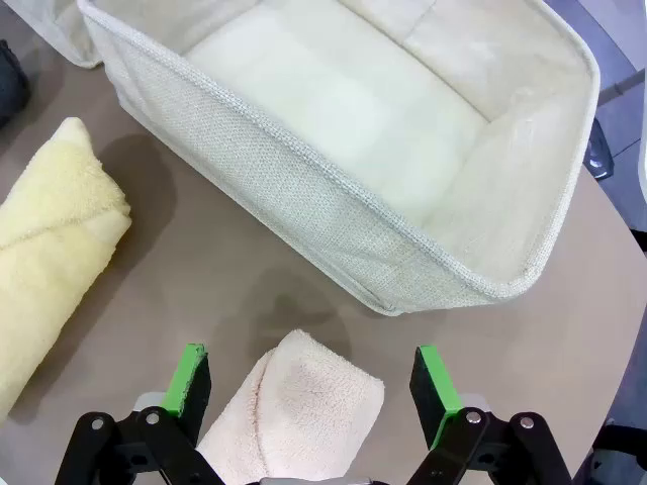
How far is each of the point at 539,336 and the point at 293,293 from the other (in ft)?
0.737

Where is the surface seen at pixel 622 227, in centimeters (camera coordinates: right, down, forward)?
(35.7, -2.6, 33.4)

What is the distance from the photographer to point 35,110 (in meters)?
0.218

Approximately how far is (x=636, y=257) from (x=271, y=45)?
47.2 cm

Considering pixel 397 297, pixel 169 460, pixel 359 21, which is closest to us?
pixel 169 460

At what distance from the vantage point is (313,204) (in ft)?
0.543

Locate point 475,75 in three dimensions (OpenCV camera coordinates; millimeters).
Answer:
(130, -150, 271)

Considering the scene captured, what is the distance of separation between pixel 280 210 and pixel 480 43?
0.704 ft

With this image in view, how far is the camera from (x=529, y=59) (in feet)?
0.741

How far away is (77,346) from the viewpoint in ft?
0.689

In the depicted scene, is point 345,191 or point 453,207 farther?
point 453,207

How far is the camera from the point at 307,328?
24.6 cm

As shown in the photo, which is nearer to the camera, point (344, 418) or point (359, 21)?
point (344, 418)

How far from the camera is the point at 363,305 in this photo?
25.5cm

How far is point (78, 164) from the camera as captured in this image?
16.2 cm

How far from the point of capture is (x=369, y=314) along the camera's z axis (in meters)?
0.256

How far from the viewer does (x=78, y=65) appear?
0.226 metres

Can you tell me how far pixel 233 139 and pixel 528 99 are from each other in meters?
0.239

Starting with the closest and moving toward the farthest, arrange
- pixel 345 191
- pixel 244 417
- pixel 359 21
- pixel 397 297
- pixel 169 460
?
pixel 169 460 → pixel 345 191 → pixel 244 417 → pixel 397 297 → pixel 359 21

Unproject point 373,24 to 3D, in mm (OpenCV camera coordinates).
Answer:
(45, -206, 288)

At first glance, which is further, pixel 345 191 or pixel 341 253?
pixel 341 253

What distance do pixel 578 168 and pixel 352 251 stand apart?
131 millimetres

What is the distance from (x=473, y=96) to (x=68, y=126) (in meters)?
0.312
